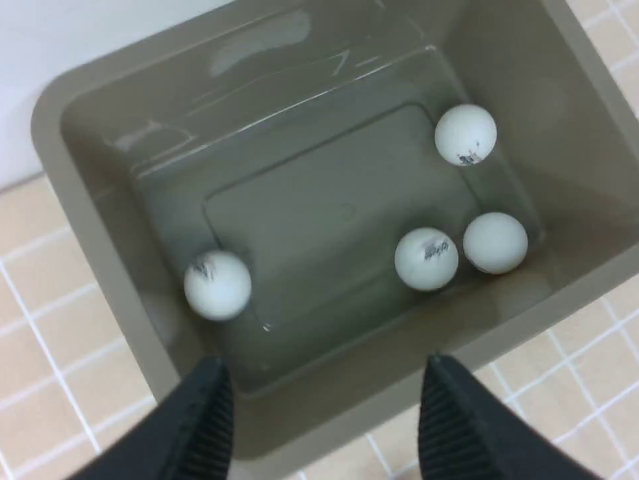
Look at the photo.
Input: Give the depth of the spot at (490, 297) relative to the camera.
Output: Roughly 36 cm
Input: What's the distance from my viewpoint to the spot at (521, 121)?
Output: Roughly 41 cm
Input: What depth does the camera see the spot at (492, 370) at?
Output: Roughly 40 cm
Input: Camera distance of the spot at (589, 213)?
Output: Roughly 39 cm
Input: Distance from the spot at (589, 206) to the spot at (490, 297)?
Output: Roughly 9 cm
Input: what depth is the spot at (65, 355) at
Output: Roughly 36 cm
